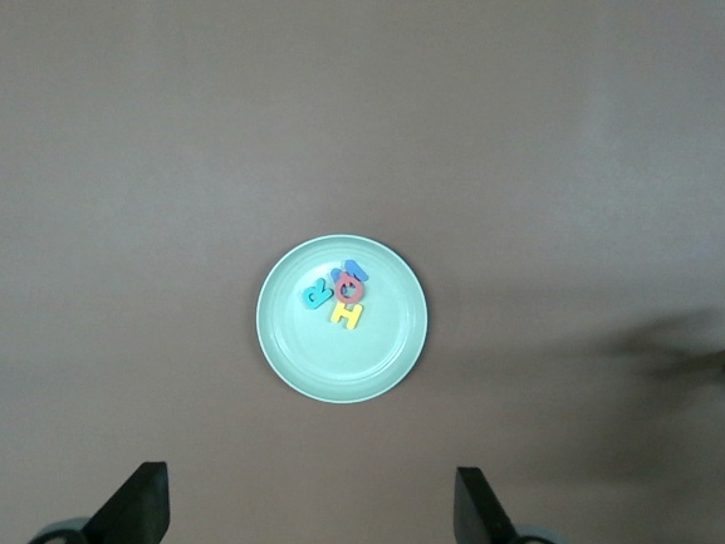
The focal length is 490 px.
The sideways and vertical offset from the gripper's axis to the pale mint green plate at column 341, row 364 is 0.007 m to the right and 0.047 m down.
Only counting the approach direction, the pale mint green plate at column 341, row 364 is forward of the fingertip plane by 0.430 m.
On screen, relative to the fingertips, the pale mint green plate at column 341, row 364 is higher.
